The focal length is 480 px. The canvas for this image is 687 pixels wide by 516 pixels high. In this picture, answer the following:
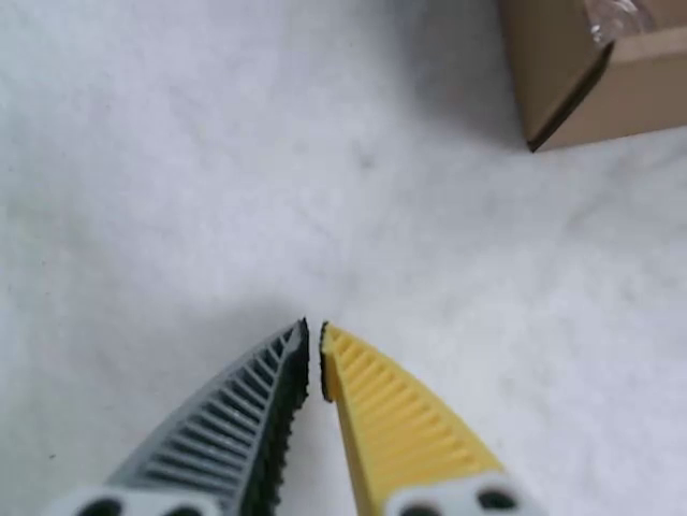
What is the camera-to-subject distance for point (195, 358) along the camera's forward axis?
0.158 m

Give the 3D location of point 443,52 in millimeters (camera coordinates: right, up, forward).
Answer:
(33, 69, 161)

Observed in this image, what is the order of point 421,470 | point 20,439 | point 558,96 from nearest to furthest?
point 421,470, point 558,96, point 20,439

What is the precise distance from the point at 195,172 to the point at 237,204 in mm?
20

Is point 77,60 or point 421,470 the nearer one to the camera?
point 421,470

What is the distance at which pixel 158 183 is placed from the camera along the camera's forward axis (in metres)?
0.170

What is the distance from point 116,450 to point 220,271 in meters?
0.067

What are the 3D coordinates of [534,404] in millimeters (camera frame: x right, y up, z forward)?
(56, -41, 142)

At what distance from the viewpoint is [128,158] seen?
173 millimetres

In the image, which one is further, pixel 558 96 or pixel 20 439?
pixel 20 439

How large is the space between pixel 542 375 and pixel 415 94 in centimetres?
9.6

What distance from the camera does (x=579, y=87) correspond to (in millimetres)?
110

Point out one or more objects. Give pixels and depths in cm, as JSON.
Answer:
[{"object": "box", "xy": [601, 90], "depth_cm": 10.8}]

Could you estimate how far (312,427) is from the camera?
0.489ft

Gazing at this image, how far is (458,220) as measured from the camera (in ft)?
0.498

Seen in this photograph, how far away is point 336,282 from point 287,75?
0.074 meters

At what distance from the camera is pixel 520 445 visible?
14.0cm

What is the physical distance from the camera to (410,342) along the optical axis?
0.489 feet
